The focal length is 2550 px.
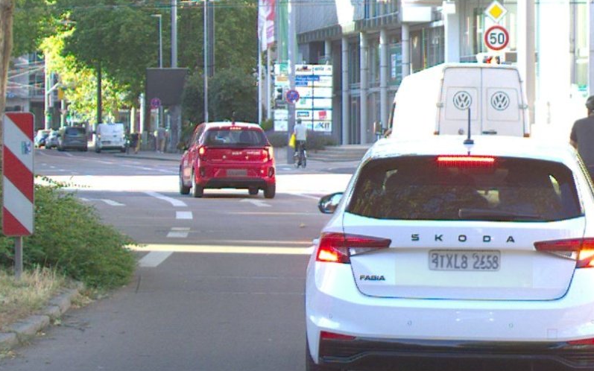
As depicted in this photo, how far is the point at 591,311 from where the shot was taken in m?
12.9

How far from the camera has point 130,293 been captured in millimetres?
21292

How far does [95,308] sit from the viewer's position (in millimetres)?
19814

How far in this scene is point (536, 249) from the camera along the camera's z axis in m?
12.9

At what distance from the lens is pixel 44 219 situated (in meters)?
20.9

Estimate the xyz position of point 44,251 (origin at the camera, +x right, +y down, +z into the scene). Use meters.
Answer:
(-2.09, 0.54, 21.25)

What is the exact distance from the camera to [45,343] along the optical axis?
16.8m

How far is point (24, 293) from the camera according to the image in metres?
19.4

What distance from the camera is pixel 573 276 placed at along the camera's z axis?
42.4 ft

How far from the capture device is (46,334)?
1685 cm
